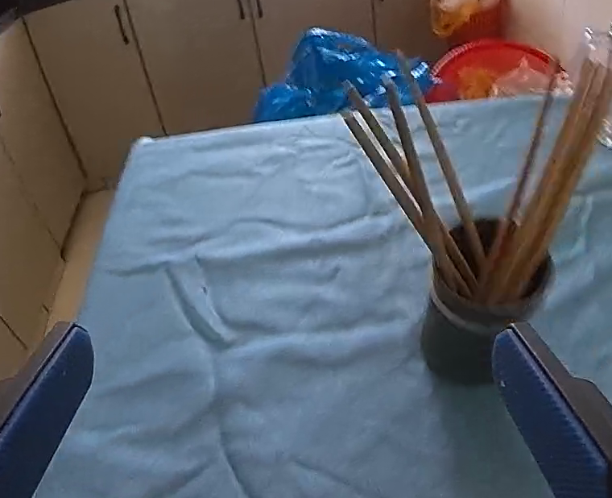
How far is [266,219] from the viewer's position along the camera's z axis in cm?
49.4

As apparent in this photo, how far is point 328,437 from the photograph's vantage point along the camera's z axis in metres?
0.331

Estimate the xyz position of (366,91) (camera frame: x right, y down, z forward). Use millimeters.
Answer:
(104, -265, 807)

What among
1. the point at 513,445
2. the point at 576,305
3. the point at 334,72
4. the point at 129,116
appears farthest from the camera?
the point at 129,116

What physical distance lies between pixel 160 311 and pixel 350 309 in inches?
6.49

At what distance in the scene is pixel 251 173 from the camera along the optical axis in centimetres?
54.9

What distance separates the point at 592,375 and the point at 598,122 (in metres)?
0.196

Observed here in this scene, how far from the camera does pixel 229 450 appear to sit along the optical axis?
33.1 cm

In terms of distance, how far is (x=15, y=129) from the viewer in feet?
4.029

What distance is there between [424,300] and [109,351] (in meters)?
0.270

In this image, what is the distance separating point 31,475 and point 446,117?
597mm

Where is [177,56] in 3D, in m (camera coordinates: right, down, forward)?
(-0.396, -0.585, 1.402)

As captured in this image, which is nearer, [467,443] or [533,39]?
[467,443]

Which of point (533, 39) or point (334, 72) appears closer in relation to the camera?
point (334, 72)

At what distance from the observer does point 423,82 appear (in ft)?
2.535

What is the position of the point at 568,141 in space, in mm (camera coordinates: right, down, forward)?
(164, -62, 272)

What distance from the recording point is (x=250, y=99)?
1532 mm

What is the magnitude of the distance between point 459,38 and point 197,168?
0.929 meters

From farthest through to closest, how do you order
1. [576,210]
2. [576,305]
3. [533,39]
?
[533,39] > [576,210] > [576,305]

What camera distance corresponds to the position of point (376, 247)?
0.452 meters

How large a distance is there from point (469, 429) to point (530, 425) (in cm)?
25.0

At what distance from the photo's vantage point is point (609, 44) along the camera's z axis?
1.476 feet

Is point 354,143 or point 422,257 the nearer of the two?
point 422,257
